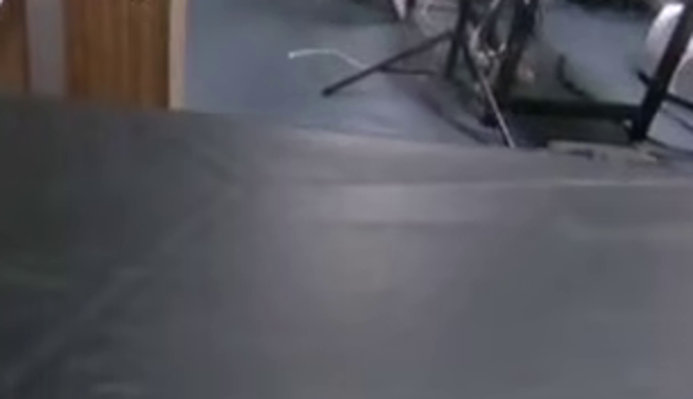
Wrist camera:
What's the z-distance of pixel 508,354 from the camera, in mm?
approx. 278 mm
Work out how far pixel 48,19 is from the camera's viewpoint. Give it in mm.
approx. 904 mm
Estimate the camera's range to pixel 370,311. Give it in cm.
approx. 28.3 cm
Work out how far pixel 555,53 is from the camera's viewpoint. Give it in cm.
approx. 296.0 cm
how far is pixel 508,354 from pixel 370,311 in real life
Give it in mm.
approx. 54 mm
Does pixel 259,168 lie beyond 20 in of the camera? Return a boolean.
false
